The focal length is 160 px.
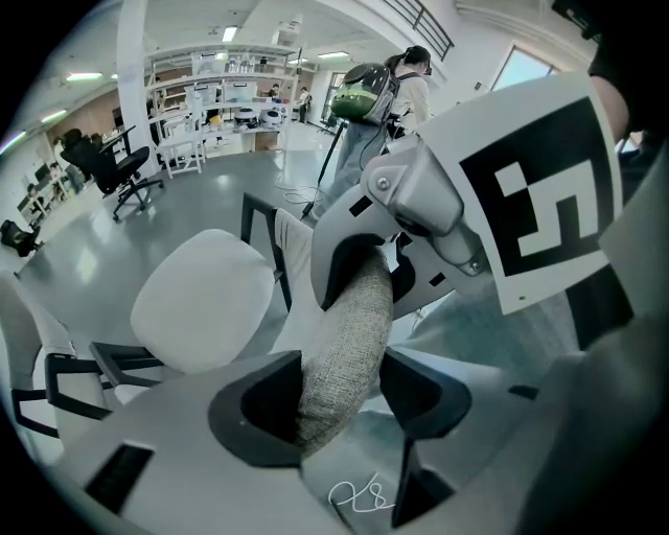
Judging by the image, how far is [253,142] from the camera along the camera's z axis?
73.98 inches

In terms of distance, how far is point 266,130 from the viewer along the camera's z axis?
1.723 metres

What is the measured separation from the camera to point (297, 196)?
1.510m

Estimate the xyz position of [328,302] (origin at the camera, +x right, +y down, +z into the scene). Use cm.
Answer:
(-0.7, 2.7, 13.3)

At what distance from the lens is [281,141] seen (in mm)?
2077

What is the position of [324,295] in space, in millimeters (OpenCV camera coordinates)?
(-11, 21, 135)

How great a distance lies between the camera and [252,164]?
1.697m

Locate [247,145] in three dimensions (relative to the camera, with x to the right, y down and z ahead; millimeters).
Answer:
(-1386, -1932, 1874)

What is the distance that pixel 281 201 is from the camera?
1419 mm

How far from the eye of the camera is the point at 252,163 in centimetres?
170.7

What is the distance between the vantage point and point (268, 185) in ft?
4.961

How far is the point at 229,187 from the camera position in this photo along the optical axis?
4.416ft
